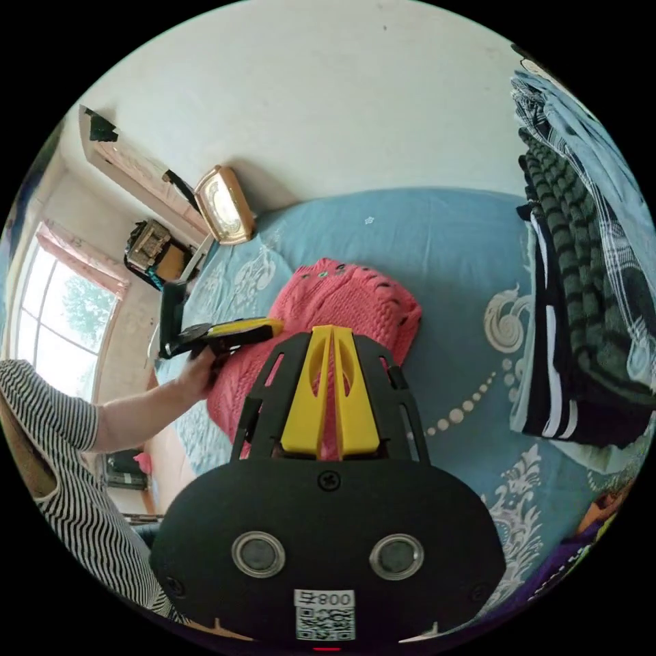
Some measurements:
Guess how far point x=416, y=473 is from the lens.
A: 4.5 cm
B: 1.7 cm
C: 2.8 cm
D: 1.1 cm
A
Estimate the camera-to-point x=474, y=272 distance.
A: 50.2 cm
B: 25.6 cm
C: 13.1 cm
B
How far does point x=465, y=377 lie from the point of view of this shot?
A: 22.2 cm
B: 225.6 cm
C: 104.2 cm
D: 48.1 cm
A
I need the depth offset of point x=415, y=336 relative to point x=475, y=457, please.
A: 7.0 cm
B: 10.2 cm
B
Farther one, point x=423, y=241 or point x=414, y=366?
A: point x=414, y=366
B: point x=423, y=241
B
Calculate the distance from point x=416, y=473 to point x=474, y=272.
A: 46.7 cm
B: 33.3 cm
B
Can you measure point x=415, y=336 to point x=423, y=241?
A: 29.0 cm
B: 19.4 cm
B
